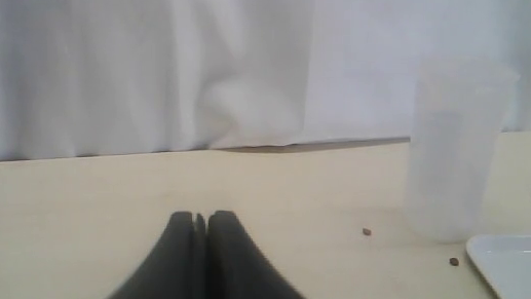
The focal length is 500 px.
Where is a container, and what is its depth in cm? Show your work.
Location: (453, 154)
Edge pixels: (428, 236), (473, 58)
Apparent size = √((473 - 428)² + (236 - 58)²) = 184 px
Physical size ≈ 17.9 cm
Depth = focal length · physical size / apparent size = 500 · 17.9 / 184 = 48.6 cm
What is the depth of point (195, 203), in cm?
59.4
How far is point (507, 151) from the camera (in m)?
0.704
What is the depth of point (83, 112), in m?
0.697
